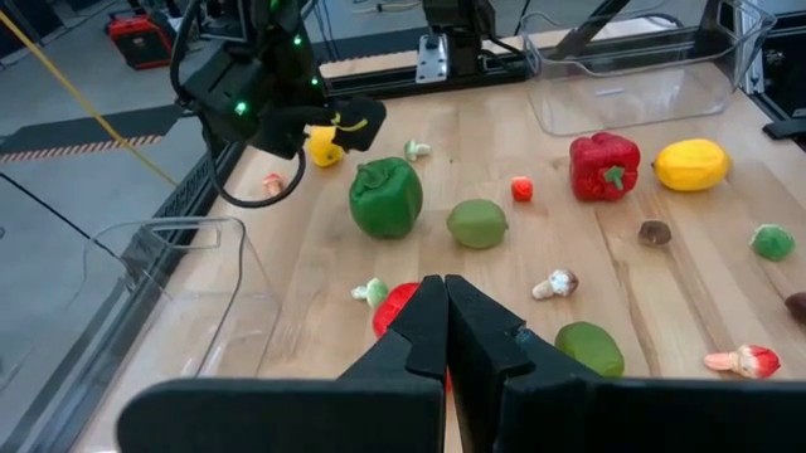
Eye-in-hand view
Input: From the tips of the fingers, how far is it to the green pepper seen at (387, 188)?
Output: Close to 31.3 centimetres.
Input: Is it a move to the right to line the TCP up with the red pepper seen at (606, 156)? True or false?
Output: true
Input: Along the approach direction, how far is the red pepper seen at (606, 156) past the fingertips?
Output: I'd say 32.0 centimetres.
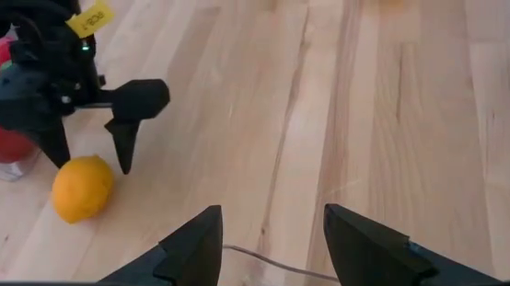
Input: From the tips of the fingers, how far is it to the lemon?
Output: Close to 29.2 centimetres.
Input: Is it a move to the right to line the TCP up with the small yellow tag? True or false?
Output: false
Input: Along the approach direction, how far is the small yellow tag past the fingertips?
Output: I'd say 19.2 centimetres.
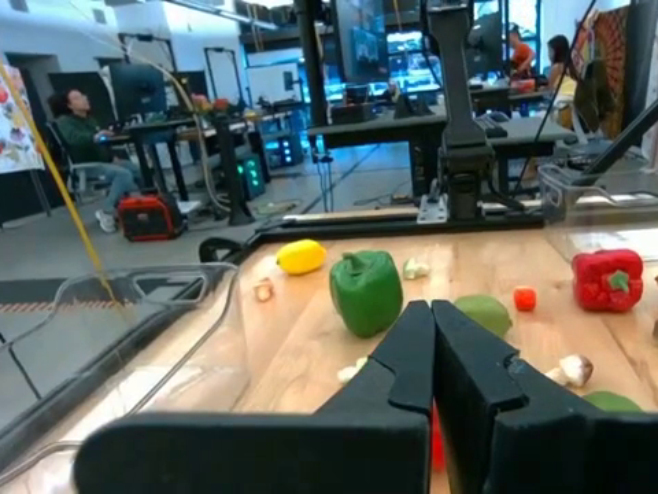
Input: From the tips of the fingers, how far is it to the red pepper seen at (607, 269)?
Output: Close to 40.5 centimetres.
Input: Is it a move to the right to line the TCP up with the green pepper seen at (363, 276)? True or false?
Output: false
Input: Along the approach direction, how far is the green pepper seen at (363, 276) past the fingertips?
Output: I'd say 31.1 centimetres.
